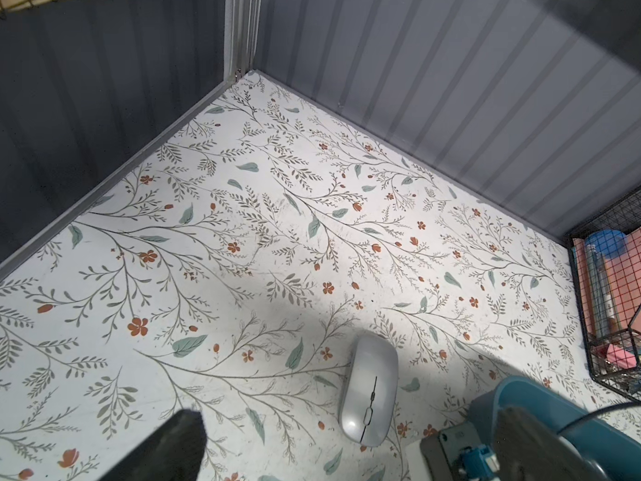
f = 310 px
Q1. Test item: indicate whether the silver mouse is located left or right of the gripper.
A1. right

Q2. if the hand moves 9 cm straight ahead, does it still fall short of the silver mouse
(Y/N)
A2. Y

